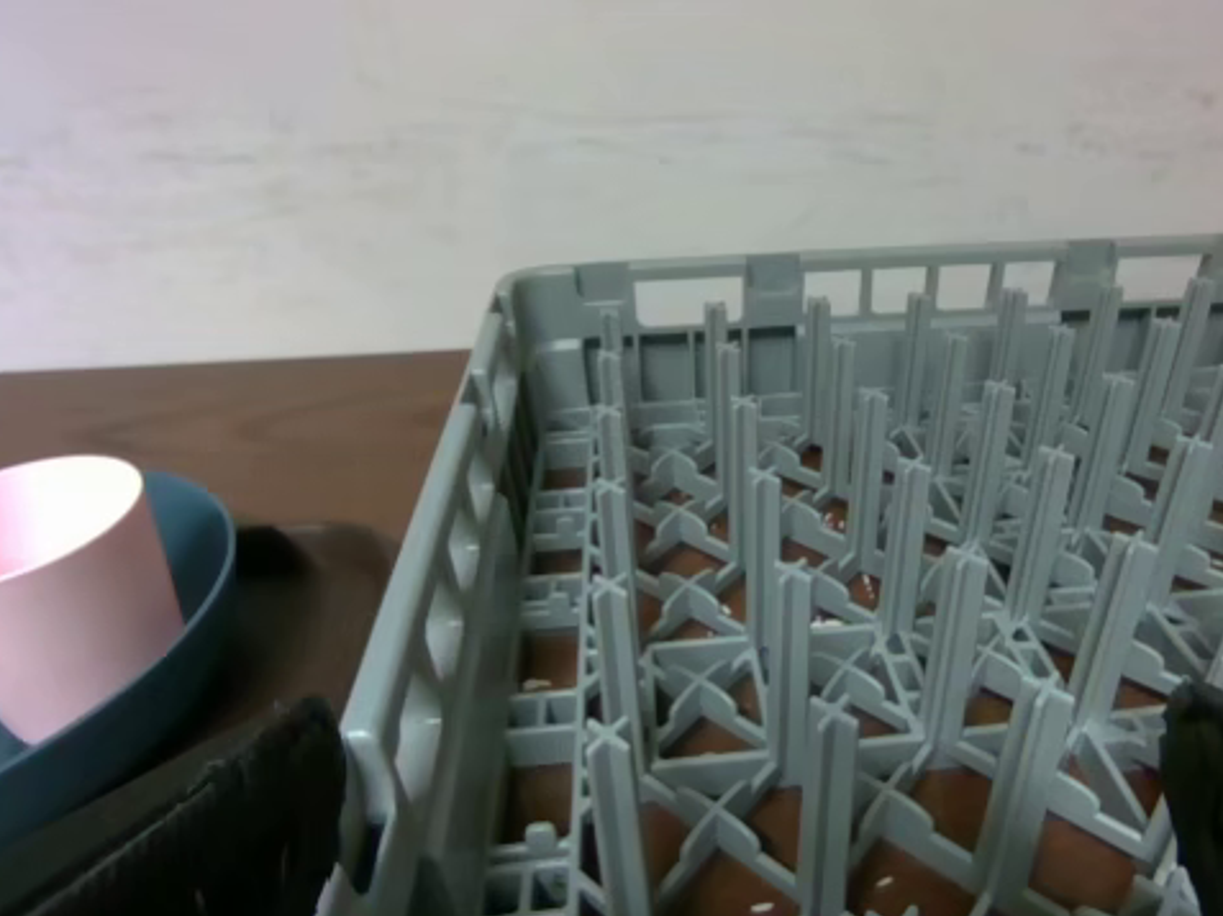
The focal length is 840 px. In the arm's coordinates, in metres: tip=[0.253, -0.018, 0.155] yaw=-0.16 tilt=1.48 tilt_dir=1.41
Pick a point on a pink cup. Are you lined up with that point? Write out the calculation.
Pink cup: at (37, 591)
Spot straight below the gripper: below the image
Gap right in the image: about -0.213 m
Gap up in the image: about 0.129 m
Image right, in the arm's axes = (cos(yaw), sin(yaw)) = (cos(-0.16), sin(-0.16)) = (0.987, -0.159)
Image up, in the arm's axes = (-sin(yaw), cos(yaw)) = (0.159, 0.987)
Move = gap right * image right + gap up * image up = -0.213 * (0.987, -0.159) + 0.129 * (0.159, 0.987) = (-0.190, 0.161) m
New position = tip + move = (0.253, -0.018) + (-0.190, 0.161) = (0.063, 0.143) m
Distance to move = sqrt((-0.190)^2 + 0.161^2) = 0.249 m
Lined up (within 0.02 m)? 0.249 >= 0.02, so no
